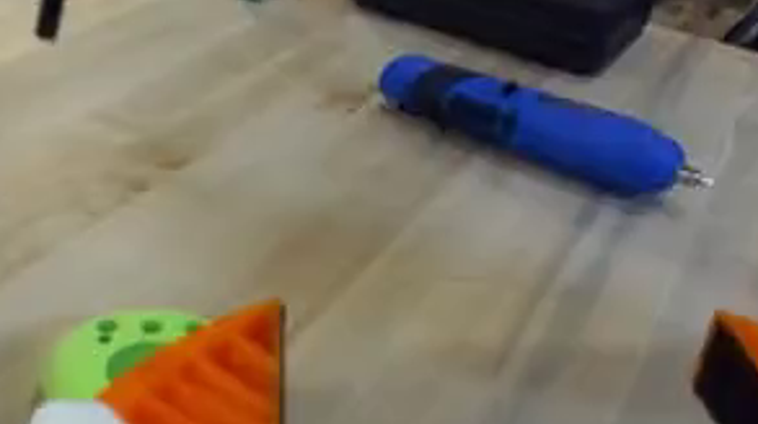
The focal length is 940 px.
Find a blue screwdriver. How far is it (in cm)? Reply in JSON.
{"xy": [593, 143], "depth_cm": 59.1}
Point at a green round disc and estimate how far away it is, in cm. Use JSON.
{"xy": [109, 345], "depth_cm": 40.7}
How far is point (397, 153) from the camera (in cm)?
62.5
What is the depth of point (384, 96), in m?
0.672
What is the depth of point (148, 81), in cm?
67.5
